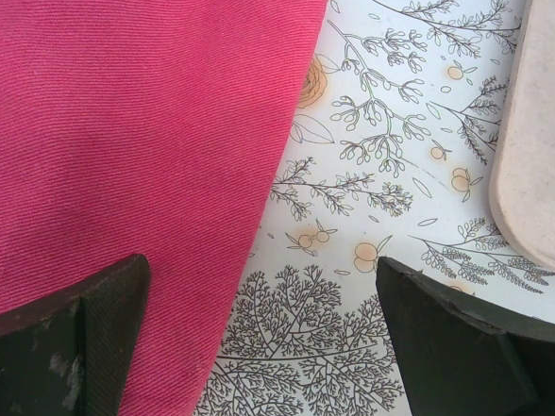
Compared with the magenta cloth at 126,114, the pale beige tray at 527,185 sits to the right in the photo.
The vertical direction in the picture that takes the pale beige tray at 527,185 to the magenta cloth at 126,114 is up.
